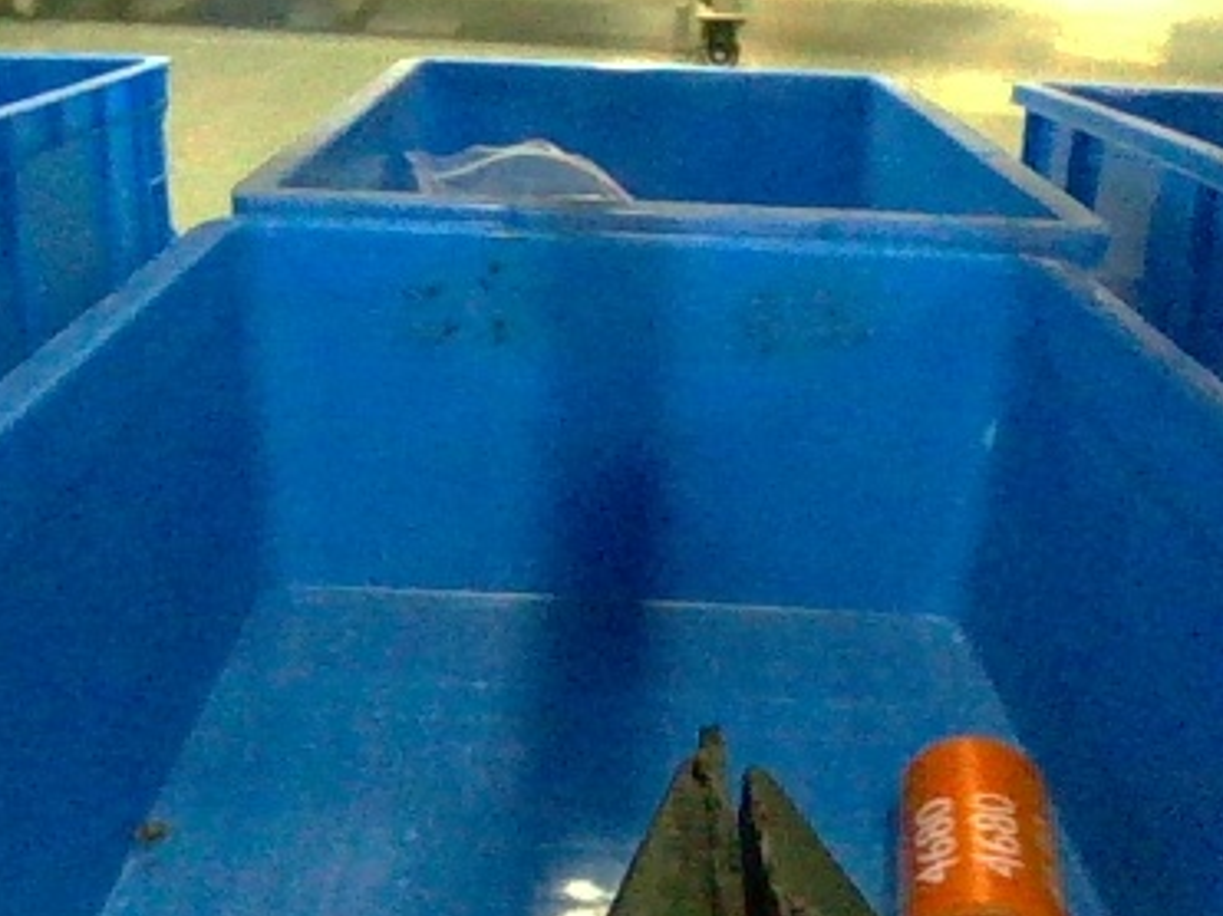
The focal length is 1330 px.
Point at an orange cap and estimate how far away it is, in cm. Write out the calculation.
Location: (990, 884)
Opposite edges: (902, 905), (1058, 877)
Apparent span = √((1058 - 902)² + (905 - 877)²) = 158 px
True span ≈ 4.2 cm
Distance = focal length × true span / apparent span = 1330 × 4.2 / 158 = 35.4 cm
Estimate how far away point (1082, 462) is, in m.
0.434
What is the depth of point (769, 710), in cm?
49.4
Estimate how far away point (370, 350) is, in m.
0.512
